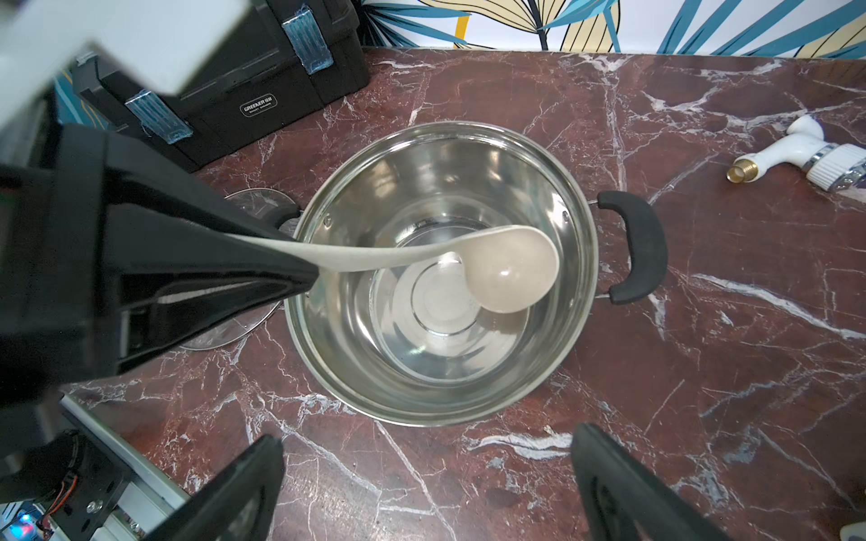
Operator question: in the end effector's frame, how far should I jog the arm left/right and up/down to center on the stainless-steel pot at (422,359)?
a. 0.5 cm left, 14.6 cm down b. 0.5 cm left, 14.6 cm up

a.

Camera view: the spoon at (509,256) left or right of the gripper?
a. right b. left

a.

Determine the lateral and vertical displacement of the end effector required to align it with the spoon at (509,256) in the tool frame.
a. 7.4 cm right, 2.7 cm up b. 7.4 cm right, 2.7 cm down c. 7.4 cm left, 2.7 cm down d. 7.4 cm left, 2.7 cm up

b.

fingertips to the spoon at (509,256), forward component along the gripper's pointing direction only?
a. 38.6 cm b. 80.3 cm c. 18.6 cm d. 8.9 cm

c.

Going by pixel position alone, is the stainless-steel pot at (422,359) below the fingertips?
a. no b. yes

a.

